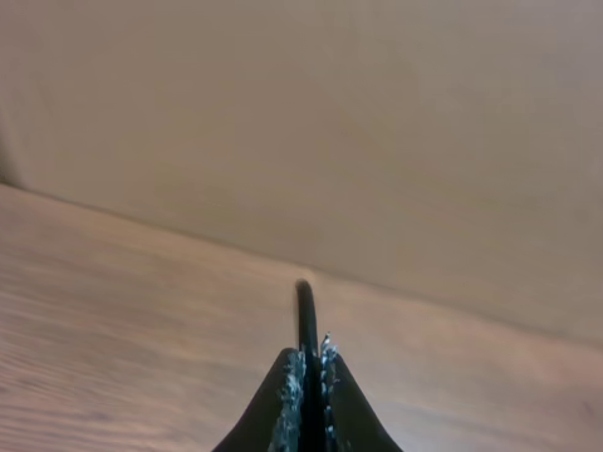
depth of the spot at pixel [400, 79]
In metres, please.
Maybe 0.393 metres.
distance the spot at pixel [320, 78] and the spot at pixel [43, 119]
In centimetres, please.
35.6 centimetres
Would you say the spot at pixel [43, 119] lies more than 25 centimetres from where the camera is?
yes
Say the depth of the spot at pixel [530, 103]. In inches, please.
15.0 inches from the camera.
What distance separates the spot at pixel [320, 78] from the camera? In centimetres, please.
Close to 40.8 centimetres.
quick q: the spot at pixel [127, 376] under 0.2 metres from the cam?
no
